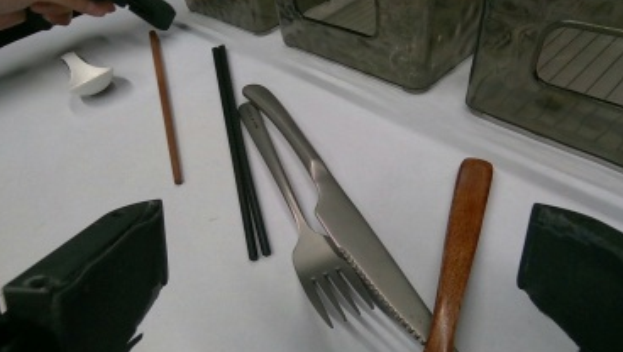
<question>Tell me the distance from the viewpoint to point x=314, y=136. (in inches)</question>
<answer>9.3 in</answer>
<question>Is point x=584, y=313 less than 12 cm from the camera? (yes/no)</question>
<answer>yes</answer>
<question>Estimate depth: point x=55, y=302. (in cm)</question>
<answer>5.4 cm</answer>
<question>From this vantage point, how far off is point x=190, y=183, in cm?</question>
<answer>22.7 cm</answer>
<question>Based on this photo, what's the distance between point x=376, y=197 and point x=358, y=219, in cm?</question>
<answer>2.0 cm</answer>
